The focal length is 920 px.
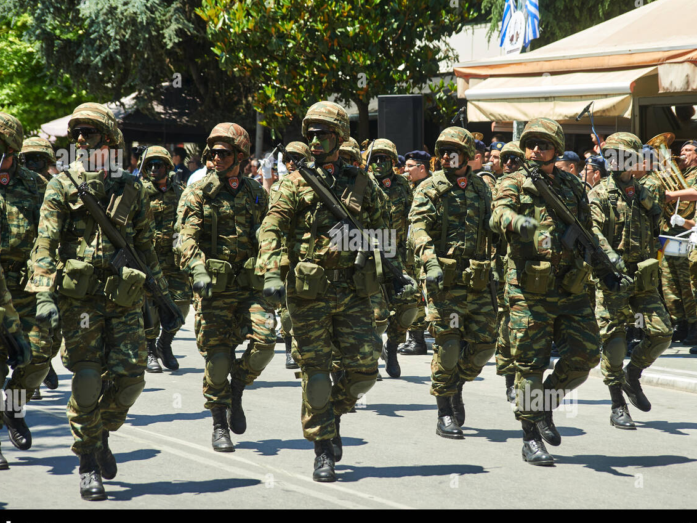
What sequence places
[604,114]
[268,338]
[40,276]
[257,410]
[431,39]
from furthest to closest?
[431,39] → [604,114] → [257,410] → [268,338] → [40,276]

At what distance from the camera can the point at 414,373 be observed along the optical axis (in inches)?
394

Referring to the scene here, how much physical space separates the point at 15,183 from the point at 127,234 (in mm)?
1554

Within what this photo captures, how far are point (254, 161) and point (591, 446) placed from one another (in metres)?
14.4

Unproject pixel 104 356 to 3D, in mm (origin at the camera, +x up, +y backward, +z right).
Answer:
(-589, -5714, -1506)

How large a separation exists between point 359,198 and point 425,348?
5562 mm

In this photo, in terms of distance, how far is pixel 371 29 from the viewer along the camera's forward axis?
18113 mm

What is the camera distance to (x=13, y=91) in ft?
87.9

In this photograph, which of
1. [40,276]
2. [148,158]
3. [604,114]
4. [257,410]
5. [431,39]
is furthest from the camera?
[431,39]

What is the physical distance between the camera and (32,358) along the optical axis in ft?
22.5

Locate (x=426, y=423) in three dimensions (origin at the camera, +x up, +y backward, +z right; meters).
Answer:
(-1.36, -7.73, 0.65)

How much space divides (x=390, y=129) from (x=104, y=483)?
7.04 m

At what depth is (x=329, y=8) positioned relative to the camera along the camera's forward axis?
58.4ft

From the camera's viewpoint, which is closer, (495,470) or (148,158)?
(495,470)

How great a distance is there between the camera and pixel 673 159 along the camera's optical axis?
36.1 ft

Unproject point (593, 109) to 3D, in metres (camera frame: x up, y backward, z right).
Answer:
(1.97, -11.94, 3.17)

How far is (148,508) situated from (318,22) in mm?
13920

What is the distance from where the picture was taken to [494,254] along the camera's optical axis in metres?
9.38

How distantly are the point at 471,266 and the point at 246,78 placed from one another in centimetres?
1918

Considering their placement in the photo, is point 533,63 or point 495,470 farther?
point 533,63

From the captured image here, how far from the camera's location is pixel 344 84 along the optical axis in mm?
19114

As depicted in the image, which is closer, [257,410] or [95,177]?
[95,177]

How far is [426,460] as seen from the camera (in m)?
6.54
